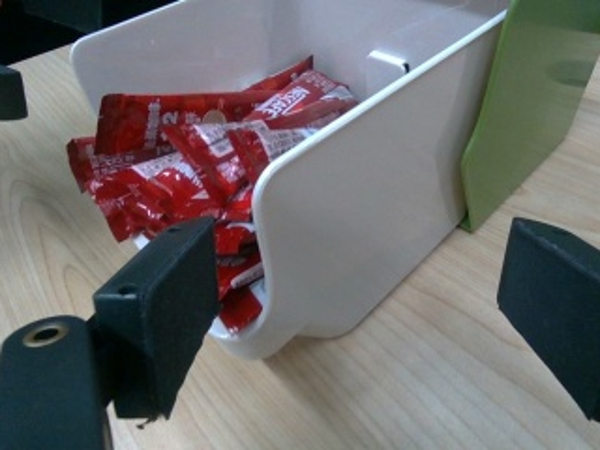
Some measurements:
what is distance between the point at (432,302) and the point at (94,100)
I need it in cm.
18.2cm
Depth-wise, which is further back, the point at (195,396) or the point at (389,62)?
the point at (389,62)
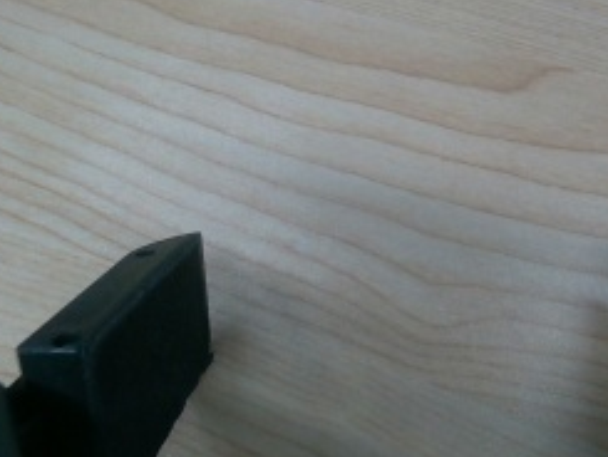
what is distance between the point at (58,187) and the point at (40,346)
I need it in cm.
7.4cm
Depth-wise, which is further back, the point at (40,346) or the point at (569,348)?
the point at (569,348)
